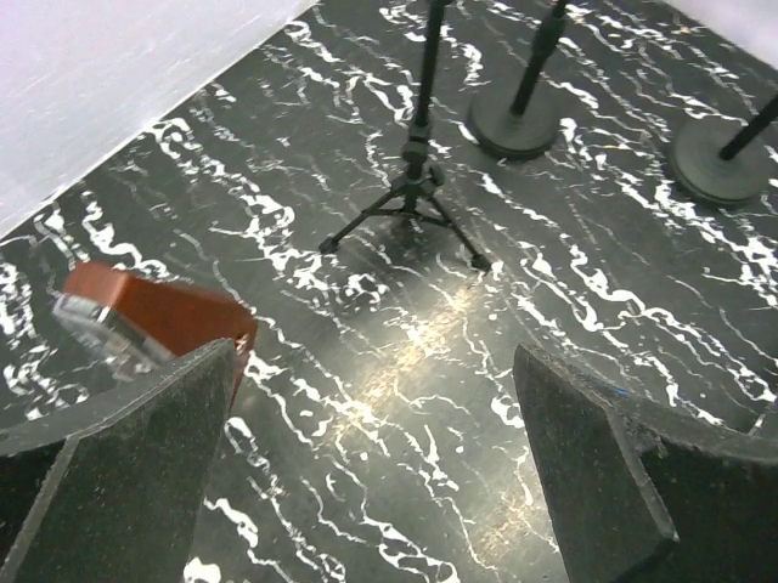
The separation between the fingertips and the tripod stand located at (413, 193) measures 0.33 metres.
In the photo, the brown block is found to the left of the gripper.
